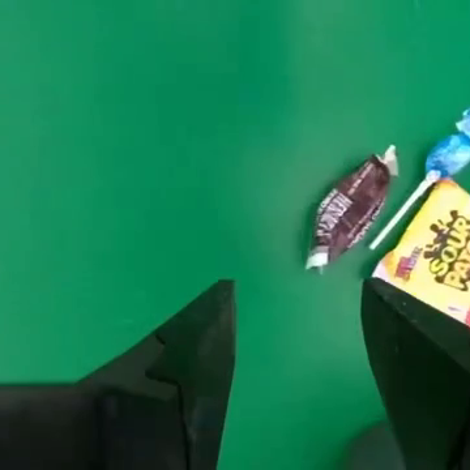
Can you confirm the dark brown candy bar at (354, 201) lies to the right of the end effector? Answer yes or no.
Yes.
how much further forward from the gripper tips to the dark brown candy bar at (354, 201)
11.1 cm.
